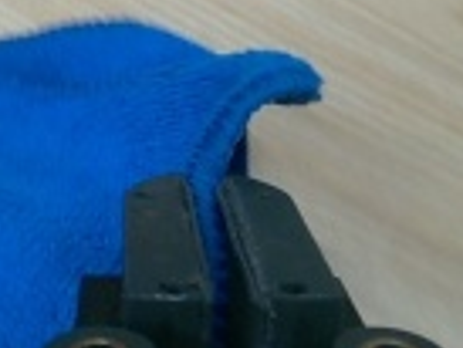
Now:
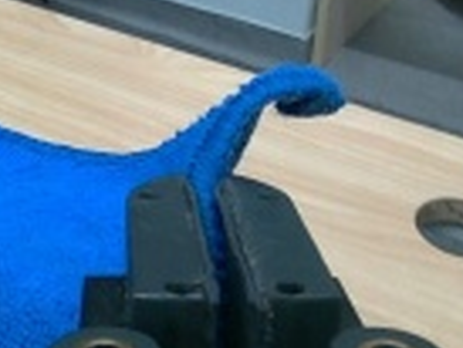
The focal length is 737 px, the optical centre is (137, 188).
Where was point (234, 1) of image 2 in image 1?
out of view
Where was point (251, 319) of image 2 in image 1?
on the gripper
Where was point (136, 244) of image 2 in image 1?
on the gripper
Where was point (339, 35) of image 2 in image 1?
out of view
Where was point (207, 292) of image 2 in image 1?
on the gripper
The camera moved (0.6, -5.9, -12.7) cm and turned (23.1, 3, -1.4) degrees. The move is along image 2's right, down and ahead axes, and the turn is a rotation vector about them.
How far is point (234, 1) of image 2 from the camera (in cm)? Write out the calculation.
In image 1: out of view, so can't triangulate
Depth by eye ~ 168.5 cm
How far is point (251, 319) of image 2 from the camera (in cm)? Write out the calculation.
In image 1: it moves with the camera, so can't triangulate
Depth by eye ~ 7.8 cm
